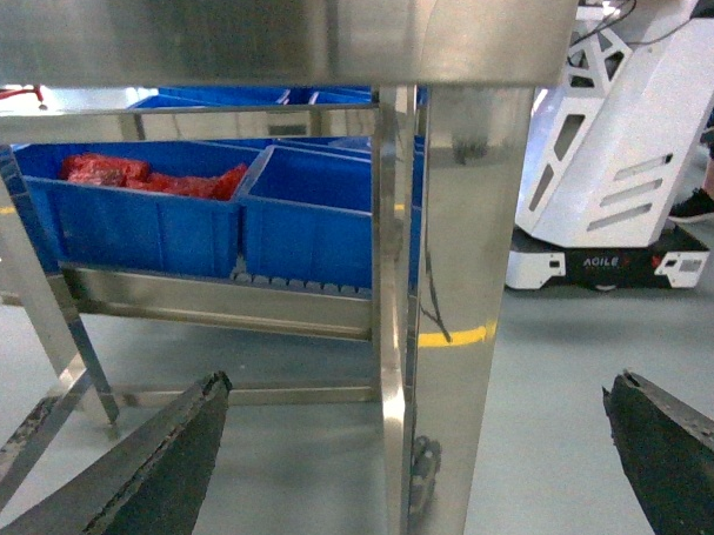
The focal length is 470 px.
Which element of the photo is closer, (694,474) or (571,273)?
(694,474)

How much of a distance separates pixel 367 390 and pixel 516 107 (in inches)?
34.79

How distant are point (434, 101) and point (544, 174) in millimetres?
1285

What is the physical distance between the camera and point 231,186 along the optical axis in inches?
42.88

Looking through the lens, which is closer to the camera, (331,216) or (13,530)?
(13,530)

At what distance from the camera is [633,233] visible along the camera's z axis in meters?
1.311

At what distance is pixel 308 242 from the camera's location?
93.6 cm

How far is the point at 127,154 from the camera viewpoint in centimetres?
115.1

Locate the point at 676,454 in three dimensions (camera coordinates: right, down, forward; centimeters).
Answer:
(5.4, 3.1, 7.6)

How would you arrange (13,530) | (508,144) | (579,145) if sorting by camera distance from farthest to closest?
(579,145), (508,144), (13,530)

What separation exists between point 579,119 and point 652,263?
47.6cm

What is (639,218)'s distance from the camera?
4.231ft

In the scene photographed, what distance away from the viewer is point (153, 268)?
0.961m

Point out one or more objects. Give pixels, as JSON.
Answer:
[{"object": "steel counter leg", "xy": [440, 318]}]

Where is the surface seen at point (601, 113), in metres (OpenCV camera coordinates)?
(0.640, -0.404, 1.215)

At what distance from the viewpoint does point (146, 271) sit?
0.923 m

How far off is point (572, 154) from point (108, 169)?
1169 millimetres

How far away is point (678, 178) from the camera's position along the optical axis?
123.2cm
